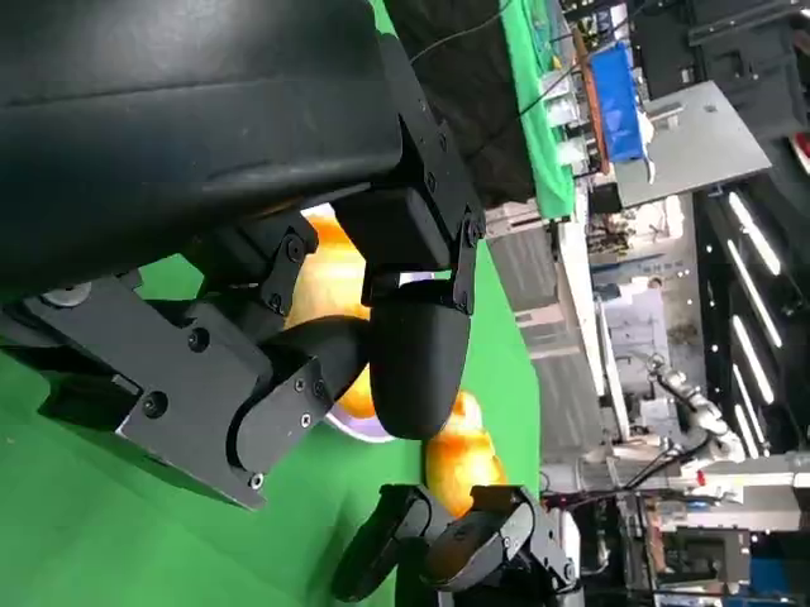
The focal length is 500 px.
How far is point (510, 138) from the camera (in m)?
1.029
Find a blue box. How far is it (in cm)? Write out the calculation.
Location: (616, 106)
Opposite edges: (608, 47), (627, 161)
Span in the image = sqrt((627 - 608)^2 + (161 - 47)^2) = 116 px
Physical span ≈ 24.2 cm
Distance from the camera = focal length * physical span / span in the image = 500 * 24.2 / 116 = 104.3 cm
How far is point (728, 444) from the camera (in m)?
2.251
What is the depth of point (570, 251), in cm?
133.7
